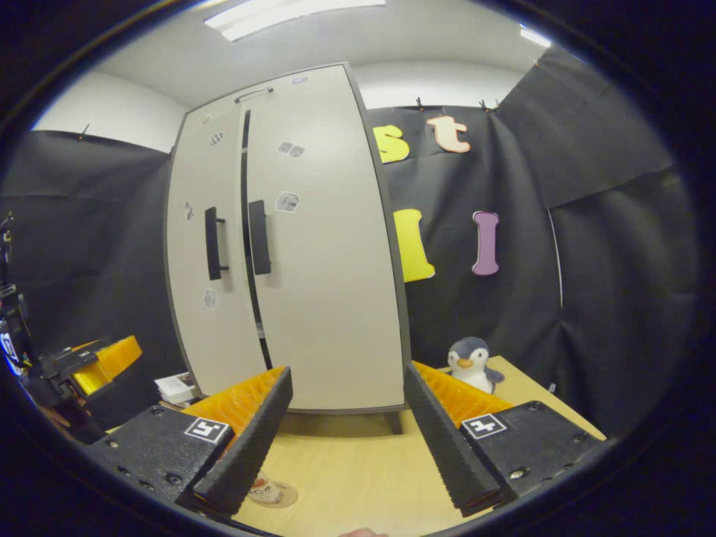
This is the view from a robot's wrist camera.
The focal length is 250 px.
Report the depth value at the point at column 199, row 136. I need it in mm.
~434 millimeters.
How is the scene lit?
Brightly, by ceiling lights
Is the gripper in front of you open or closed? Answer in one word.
Open
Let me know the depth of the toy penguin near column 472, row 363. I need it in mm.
~525 millimeters.
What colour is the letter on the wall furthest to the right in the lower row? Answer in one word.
Purple
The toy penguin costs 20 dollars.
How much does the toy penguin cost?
The toy penguin costs 20 dollars.
